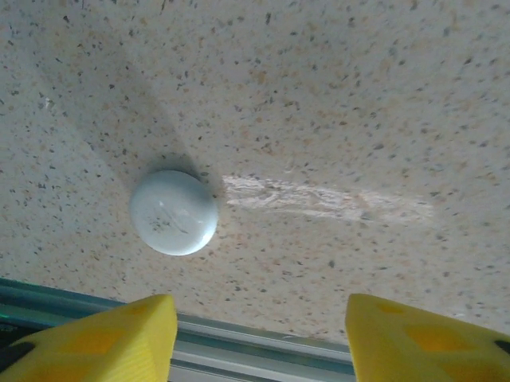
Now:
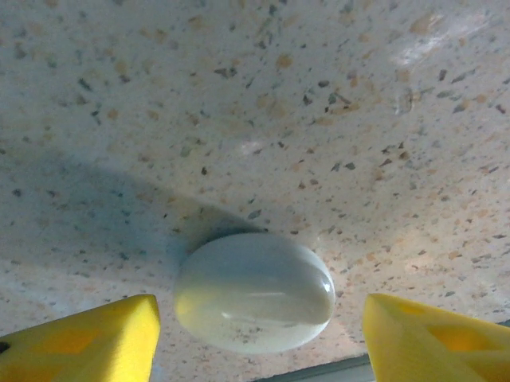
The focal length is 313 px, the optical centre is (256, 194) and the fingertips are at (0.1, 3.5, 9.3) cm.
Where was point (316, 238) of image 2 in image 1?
[221, 206]
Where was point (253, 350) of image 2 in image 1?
[151, 241]
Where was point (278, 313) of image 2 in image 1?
[184, 220]
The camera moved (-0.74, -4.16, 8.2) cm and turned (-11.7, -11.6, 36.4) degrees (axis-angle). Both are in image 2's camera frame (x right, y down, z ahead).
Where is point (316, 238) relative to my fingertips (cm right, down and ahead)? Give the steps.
In image 1: (221, 206)
Lens distortion: small
Without the rotation = (221, 206) rotated by (11.7, 11.6, -36.4) degrees = (275, 145)
Shift in y = 145 - 238 = -93 px
Pixels from centre = 145 - 194 = -49 px
Depth = (focal length * move down - pixels from centre * move ahead) / shift = (313 * (-4.16) - (-49) * 8.2) / (-93) = (-1302.08 - (-401.8)) / (-93) = -900.28 / (-93) = 9.7 cm
Right of the camera = (x - centre x) * depth / focal length = (316 - 256) * 9.7 / 313 = 1.9 cm
Down from the camera = (y - centre y) * depth / focal length = (238 - 194) * 9.7 / 313 = 1.4 cm
Offset = (right, down, depth) - fingertips = (1.9, 1.4, 9.7) - (0.1, 3.5, 9.3) = (1.8, -2.1, 0.4) cm
Is that point where the fingertips would close? maybe
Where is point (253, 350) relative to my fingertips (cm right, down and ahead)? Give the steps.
In image 1: (151, 241)
Lens distortion: small
Without the rotation = (151, 241) rotated by (11.7, 11.6, -36.4) degrees = (242, 211)
Shift in y = 211 - 350 = -139 px
Pixels from centre = 211 - 194 = 17 px
Depth = (focal length * move down - pixels from centre * move ahead) / shift = (313 * (-4.16) - 17 * 8.2) / (-139) = (-1302.08 - 139.4) / (-139) = -1441.48 / (-139) = 10.4 cm
Right of the camera = (x - centre x) * depth / focal length = (253 - 256) * 10.4 / 313 = -0.1 cm
Down from the camera = (y - centre y) * depth / focal length = (350 - 194) * 10.4 / 313 = 5.2 cm
Offset = (right, down, depth) - fingertips = (-0.1, 5.2, 10.4) - (0.1, 3.5, 9.3) = (-0.2, 1.7, 1.1) cm
Is that point where the fingertips would close? no
